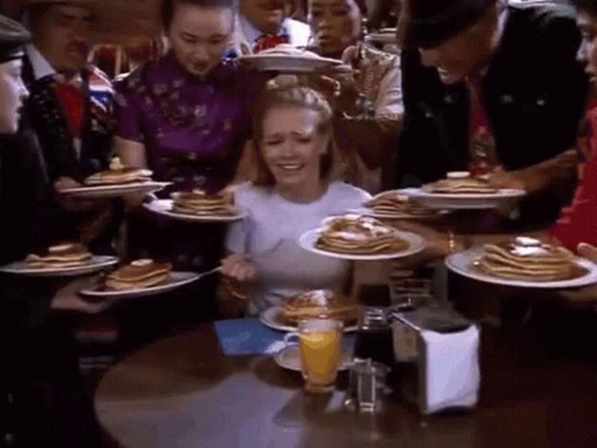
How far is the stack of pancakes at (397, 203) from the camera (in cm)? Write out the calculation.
Edge pixels: (365, 203), (439, 211)
True size ≈ 15.5 cm
Size in pixels = √((439 − 365)² + (211 − 203)²) = 74 px
Focal length ≈ 920 px
Depth = focal length × true size ÷ size in pixels = 920 × 15.5 ÷ 74 = 192.7 cm
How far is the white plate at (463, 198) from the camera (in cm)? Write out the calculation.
Edge pixels: (401, 192), (524, 192)
True size ≈ 23.5 cm
Size in pixels = 524 − 401 = 123 px
Depth = focal length × true size ÷ size in pixels = 920 × 23.5 ÷ 123 = 175.8 cm
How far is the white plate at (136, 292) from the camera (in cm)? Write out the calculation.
Edge pixels: (80, 294), (199, 275)
True size ≈ 24.4 cm
Size in pixels = √((199 − 80)² + (294 − 275)²) = 121 px
Depth = focal length × true size ÷ size in pixels = 920 × 24.4 ÷ 121 = 185.5 cm
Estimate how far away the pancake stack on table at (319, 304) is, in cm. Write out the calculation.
Edge pixels: (280, 308), (356, 304)
True size ≈ 13.7 cm
Size in pixels = √((356 − 280)² + (308 − 304)²) = 76 px
Depth = focal length × true size ÷ size in pixels = 920 × 13.7 ÷ 76 = 165.8 cm
